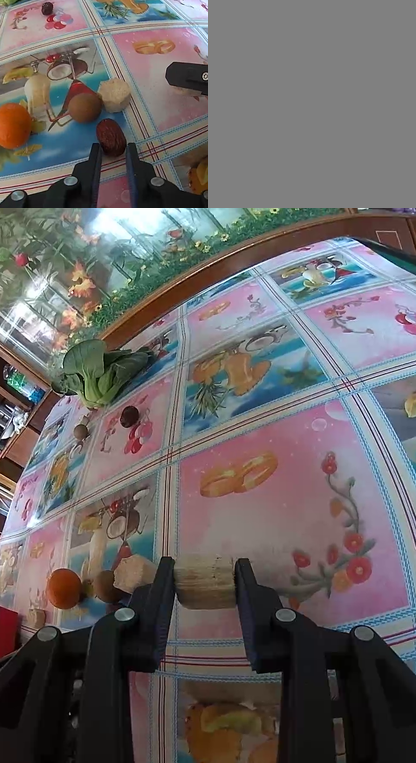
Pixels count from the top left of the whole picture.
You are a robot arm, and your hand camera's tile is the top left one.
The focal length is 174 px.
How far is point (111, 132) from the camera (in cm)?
11.6
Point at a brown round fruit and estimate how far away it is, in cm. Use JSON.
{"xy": [85, 108], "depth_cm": 12.2}
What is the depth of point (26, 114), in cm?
11.4
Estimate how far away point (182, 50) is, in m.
0.183
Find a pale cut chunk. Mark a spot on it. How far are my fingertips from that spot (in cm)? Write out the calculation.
Where the fingertips would meet: at (111, 150), depth ~ 13.1 cm
Pale cut chunk: at (115, 95), depth ~ 12.7 cm
Forward = object depth - fingertip depth = 12.7 - 13.1 = -0.4 cm
Right of the fingertips ~ 0.2 cm
Down from the fingertips ~ -4.2 cm
Distance = sqrt(forward**2 + right**2 + down**2) = sqrt((-0.4)**2 + 0.2**2 + (-4.2)**2) = 4.2 cm
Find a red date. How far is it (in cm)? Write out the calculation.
Location: (110, 136)
Edges: (102, 119), (119, 156)
Span in the image = sqrt((119 - 102)**2 + (156 - 119)**2) = 41 px
Actual span ~ 2.8 cm
Distance = focal length * actual span / span in the image = 174 * 2.8 / 41 = 11.9 cm
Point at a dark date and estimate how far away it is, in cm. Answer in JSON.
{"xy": [47, 8], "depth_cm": 20.3}
